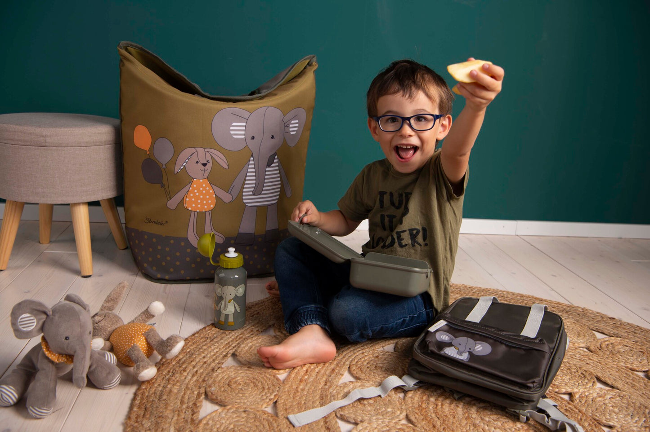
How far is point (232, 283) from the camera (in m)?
1.100
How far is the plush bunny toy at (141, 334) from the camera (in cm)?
96.4
